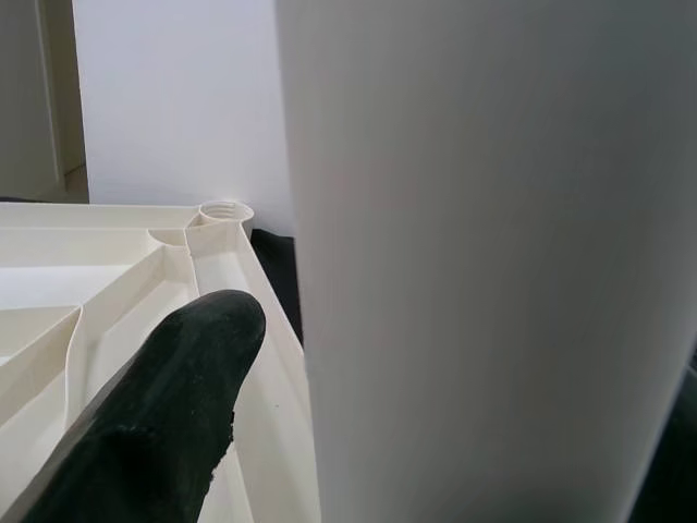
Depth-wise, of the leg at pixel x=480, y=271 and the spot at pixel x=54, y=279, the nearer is the leg at pixel x=480, y=271.
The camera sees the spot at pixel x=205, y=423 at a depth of 7cm.
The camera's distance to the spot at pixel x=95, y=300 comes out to 32cm.
